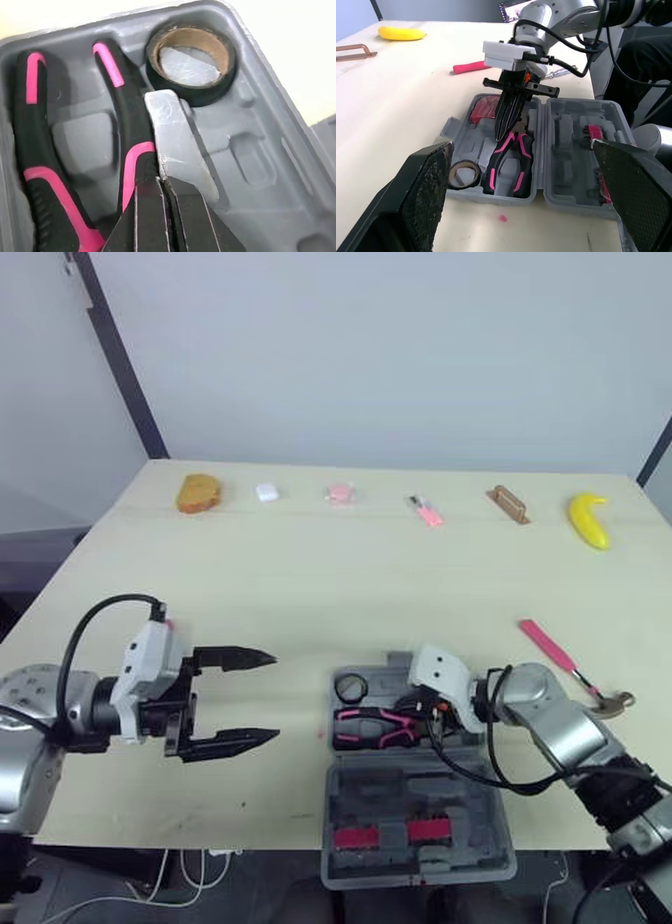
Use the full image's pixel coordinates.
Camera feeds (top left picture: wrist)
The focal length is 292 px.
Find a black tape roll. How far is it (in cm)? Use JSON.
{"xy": [192, 63], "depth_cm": 13.1}
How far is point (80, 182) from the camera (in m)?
0.113
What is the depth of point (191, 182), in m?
0.109
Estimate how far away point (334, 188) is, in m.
0.102
